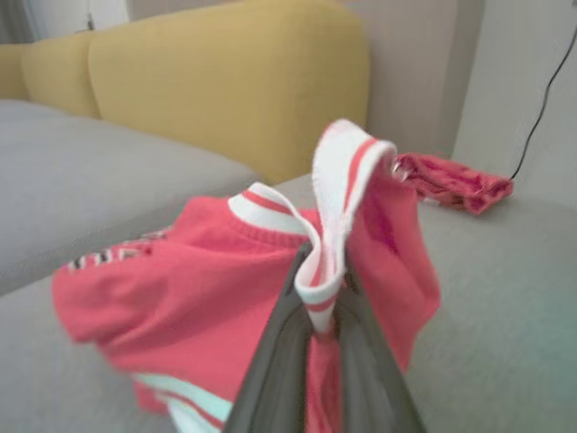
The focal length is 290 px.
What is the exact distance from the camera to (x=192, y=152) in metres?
0.75

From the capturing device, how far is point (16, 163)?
25.23 inches

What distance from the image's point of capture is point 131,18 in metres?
1.53

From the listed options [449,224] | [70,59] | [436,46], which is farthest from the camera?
[70,59]

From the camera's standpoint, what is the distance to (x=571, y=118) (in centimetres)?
70.4

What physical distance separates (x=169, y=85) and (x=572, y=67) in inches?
43.61

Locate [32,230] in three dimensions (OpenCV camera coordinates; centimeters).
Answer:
(-34.8, 2.0, 42.4)

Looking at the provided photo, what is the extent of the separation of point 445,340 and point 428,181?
0.757 feet

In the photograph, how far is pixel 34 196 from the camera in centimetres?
49.6

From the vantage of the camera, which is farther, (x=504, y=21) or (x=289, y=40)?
(x=504, y=21)

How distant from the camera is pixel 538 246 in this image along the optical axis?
0.30 meters

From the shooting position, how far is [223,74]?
28.25 inches

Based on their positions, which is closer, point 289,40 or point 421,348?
point 421,348

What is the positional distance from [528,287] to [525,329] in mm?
60

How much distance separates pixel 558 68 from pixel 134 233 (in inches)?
42.01

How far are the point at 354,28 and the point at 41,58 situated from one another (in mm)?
1802

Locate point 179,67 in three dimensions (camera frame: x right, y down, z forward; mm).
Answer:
(-292, -403, 834)

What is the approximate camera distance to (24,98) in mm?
2112

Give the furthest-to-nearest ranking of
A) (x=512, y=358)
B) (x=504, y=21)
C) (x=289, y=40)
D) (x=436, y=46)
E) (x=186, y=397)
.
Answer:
1. (x=504, y=21)
2. (x=436, y=46)
3. (x=289, y=40)
4. (x=512, y=358)
5. (x=186, y=397)

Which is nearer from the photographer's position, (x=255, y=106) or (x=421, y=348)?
(x=421, y=348)

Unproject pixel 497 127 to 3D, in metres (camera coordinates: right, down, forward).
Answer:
(0.647, -0.277, 0.840)

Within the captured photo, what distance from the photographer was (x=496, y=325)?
0.20 m

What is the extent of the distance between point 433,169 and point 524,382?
263 mm
